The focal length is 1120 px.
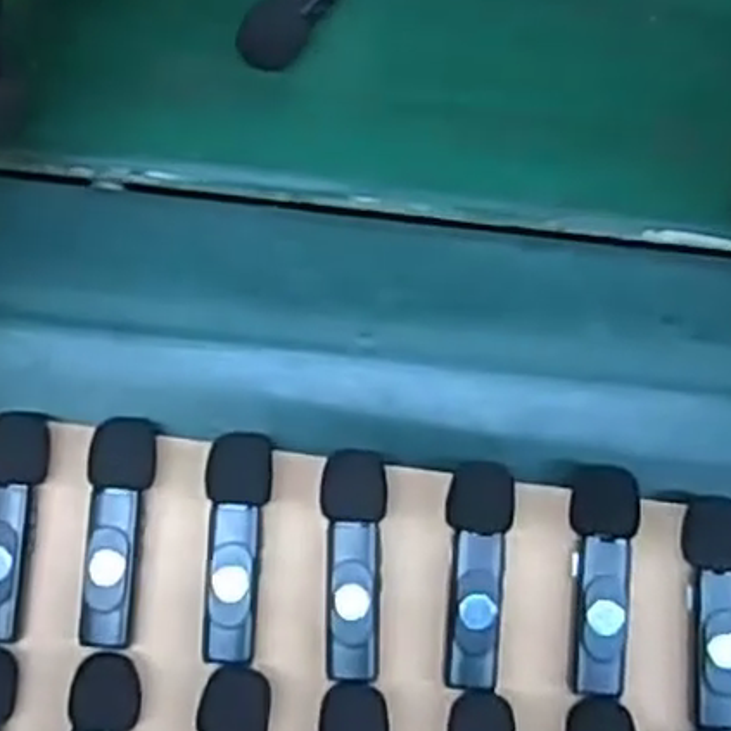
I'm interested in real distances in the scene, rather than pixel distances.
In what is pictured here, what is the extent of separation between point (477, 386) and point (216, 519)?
91mm

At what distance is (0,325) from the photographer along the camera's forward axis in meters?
0.350

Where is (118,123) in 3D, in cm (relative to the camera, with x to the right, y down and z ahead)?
(-8.4, -8.2, 37.2)

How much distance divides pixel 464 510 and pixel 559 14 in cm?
18.1

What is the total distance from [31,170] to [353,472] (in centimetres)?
14.7

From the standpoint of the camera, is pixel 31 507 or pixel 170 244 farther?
pixel 170 244

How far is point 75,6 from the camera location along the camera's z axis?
370 millimetres

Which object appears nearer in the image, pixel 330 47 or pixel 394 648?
pixel 394 648

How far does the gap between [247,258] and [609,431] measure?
0.413ft

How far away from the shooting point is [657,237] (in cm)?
38.3

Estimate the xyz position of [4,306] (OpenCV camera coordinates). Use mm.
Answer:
(-116, -19, 353)

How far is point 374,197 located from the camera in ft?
1.222

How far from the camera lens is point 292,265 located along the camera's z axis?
0.358 metres

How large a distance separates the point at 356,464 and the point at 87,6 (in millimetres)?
180

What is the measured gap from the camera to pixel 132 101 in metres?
0.374

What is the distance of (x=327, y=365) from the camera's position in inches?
13.79

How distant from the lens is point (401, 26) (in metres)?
0.391

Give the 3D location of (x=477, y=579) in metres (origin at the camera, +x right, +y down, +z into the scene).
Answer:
(0.032, 0.061, 0.330)

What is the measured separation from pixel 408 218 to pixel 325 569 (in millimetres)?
118

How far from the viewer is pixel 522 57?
39.3cm

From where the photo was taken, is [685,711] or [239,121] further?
[239,121]
